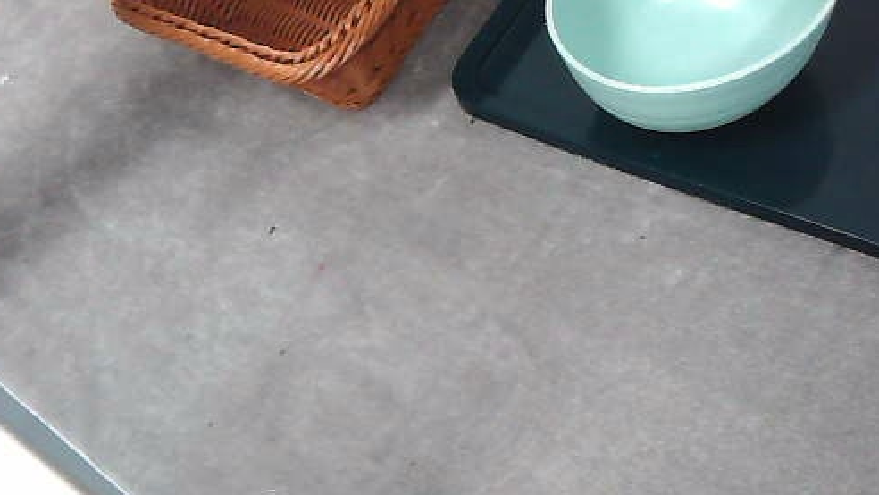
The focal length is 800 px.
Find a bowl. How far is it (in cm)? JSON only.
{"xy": [692, 24], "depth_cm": 38.7}
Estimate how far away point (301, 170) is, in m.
0.448
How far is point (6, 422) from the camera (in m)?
0.450
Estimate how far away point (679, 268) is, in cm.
34.8
